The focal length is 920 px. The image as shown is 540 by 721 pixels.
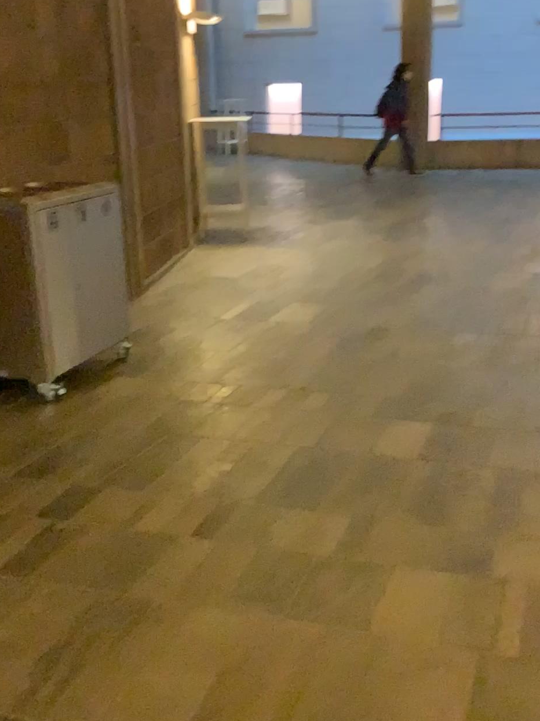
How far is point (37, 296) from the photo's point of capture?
4570 mm

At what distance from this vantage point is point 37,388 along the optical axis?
478cm

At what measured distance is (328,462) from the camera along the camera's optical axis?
12.7 feet

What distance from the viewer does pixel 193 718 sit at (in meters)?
2.32

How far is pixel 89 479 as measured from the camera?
12.4ft

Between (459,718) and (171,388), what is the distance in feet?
9.53

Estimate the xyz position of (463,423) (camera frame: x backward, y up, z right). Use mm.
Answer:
(-4277, -289, 896)

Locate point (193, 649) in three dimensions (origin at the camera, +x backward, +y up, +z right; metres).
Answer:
(-2.61, -0.82, -0.22)

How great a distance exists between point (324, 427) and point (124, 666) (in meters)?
1.93

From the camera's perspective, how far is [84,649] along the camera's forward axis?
2627 millimetres

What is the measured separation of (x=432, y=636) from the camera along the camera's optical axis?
104 inches

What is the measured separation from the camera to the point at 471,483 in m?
3.64

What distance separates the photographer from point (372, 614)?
2.77 metres

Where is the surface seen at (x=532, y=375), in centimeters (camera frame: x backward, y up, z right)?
(-490, -8, 140)
